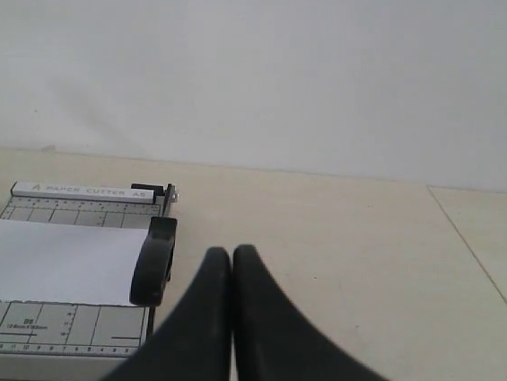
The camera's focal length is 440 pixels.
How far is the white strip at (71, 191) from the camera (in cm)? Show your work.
True size ≈ 16.2 cm
Edge pixels: (13, 188), (152, 196)
Size in pixels = √((152 - 13)² + (196 - 188)²) = 139 px
Depth = focal length × true size / size in pixels = 440 × 16.2 / 139 = 51.3 cm
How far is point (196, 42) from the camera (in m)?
0.60
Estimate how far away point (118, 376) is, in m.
0.06
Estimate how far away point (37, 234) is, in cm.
47.3
